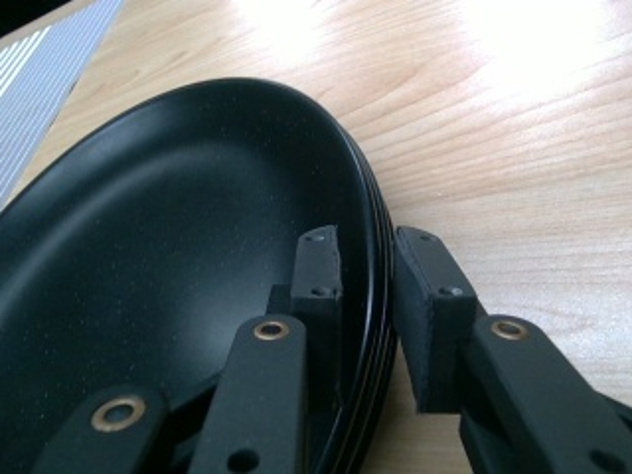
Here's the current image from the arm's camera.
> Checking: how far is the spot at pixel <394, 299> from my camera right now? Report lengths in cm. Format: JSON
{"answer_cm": 9.1}
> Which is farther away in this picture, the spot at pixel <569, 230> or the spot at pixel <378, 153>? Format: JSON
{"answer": "spot at pixel <378, 153>"}
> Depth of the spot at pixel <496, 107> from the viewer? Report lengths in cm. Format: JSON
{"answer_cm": 17.2}
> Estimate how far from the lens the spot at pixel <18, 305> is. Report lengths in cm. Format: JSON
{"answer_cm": 20.5}
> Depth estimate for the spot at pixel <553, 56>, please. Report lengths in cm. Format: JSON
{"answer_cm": 17.2}
